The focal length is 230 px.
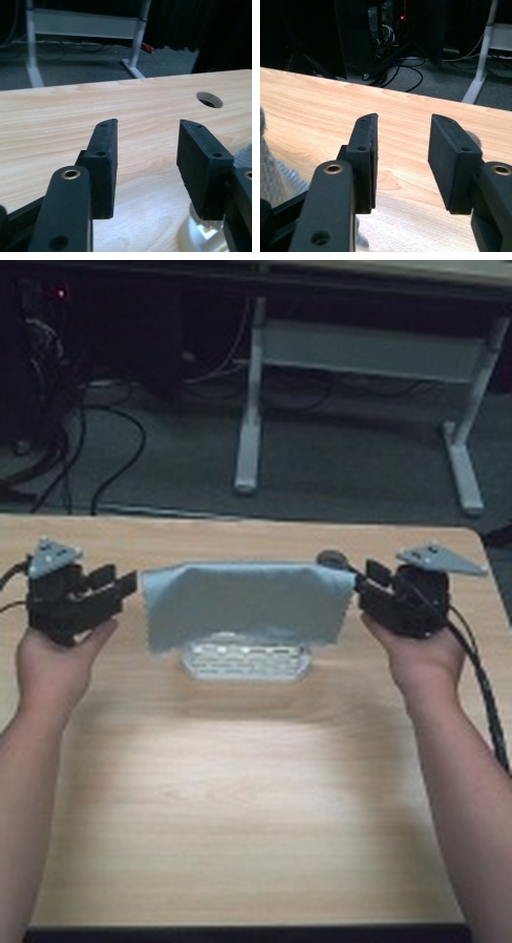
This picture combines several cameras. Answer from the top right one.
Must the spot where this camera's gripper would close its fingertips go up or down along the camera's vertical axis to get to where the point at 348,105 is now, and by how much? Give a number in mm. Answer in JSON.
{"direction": "up", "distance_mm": 40}

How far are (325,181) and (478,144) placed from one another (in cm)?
25.2

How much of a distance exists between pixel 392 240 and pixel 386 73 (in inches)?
63.55

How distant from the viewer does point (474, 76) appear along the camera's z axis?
160.8 centimetres

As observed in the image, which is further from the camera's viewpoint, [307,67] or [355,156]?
[307,67]

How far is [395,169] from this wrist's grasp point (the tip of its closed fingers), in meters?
0.16

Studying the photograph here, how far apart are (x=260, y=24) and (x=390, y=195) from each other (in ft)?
4.54

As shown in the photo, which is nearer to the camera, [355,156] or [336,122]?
[355,156]

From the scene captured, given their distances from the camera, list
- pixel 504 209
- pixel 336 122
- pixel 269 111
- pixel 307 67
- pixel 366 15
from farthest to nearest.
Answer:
pixel 307 67 → pixel 366 15 → pixel 269 111 → pixel 336 122 → pixel 504 209

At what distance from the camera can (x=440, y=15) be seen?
4.280ft

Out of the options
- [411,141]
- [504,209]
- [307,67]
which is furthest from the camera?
[307,67]

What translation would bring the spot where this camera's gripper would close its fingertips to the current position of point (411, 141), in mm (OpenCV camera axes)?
(25, 13, 183)

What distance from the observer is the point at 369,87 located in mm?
404

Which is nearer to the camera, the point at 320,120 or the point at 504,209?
the point at 504,209

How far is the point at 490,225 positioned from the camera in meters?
0.07

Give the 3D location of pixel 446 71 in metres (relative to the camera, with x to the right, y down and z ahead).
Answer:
(0.446, -0.400, 1.688)

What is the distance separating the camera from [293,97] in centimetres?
40.7

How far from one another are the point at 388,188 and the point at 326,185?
18.9 centimetres

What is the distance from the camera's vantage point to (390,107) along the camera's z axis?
1.162 ft

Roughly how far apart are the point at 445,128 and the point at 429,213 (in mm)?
151

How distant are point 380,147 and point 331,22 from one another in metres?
1.49

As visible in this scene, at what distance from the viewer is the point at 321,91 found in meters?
0.41

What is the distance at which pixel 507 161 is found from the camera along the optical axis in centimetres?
25.6

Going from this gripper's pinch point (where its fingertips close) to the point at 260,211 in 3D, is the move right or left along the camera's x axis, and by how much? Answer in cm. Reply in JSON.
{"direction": "left", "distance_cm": 4.1}

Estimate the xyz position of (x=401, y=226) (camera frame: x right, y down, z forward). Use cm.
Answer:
(1.4, 9.3, 21.2)

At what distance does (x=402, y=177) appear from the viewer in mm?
255

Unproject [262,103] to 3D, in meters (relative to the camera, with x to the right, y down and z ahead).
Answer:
(-0.218, -0.040, 0.401)
